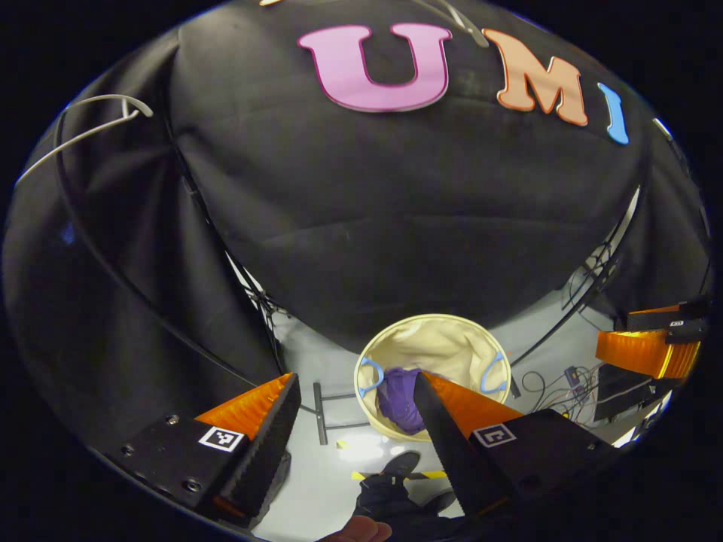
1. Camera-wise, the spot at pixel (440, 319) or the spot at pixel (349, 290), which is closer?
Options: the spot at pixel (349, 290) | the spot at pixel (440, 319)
the spot at pixel (440, 319)
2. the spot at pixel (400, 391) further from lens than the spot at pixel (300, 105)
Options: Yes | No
Yes
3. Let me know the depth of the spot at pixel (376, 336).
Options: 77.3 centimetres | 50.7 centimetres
50.7 centimetres
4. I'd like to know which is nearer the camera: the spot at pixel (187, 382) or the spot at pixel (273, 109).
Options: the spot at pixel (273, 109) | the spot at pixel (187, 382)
the spot at pixel (273, 109)
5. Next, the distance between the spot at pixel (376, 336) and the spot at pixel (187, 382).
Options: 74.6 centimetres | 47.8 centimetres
47.8 centimetres
